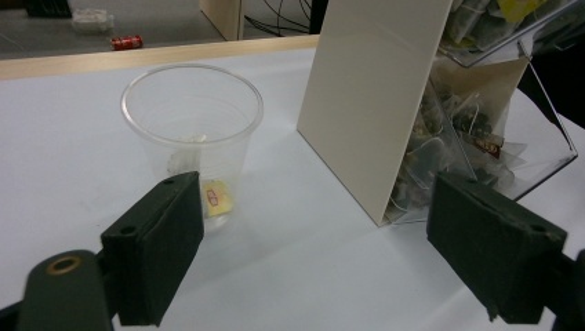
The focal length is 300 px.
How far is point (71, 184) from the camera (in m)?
0.214
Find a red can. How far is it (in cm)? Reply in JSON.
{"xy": [123, 43], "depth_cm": 146.5}
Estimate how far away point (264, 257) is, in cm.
20.5
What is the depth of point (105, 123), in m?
0.259
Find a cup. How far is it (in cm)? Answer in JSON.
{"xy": [192, 105], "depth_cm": 18.7}
